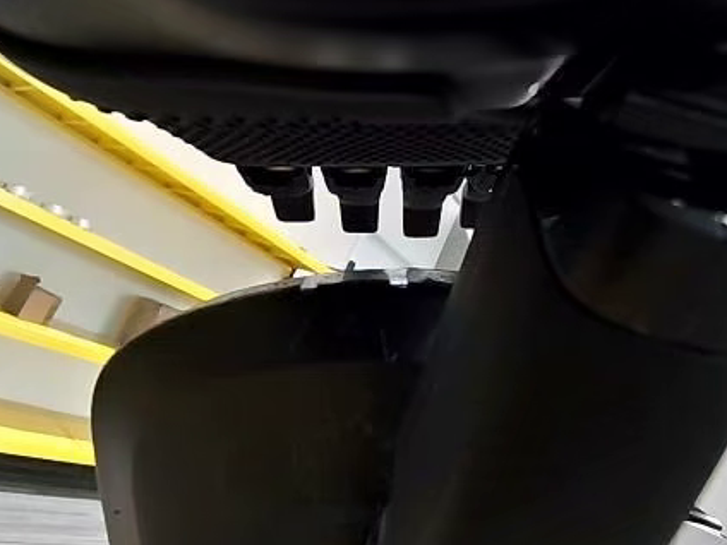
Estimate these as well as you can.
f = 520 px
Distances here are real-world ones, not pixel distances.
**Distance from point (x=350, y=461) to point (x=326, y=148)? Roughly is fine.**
approximately 0.07 m

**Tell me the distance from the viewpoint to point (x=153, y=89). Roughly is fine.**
approximately 0.07 m

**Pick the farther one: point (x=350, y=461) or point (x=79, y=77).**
point (x=350, y=461)

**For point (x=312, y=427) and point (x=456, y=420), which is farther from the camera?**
point (x=312, y=427)

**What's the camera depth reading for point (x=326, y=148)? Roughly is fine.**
approximately 0.08 m

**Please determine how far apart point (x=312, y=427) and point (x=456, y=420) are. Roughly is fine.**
approximately 0.05 m

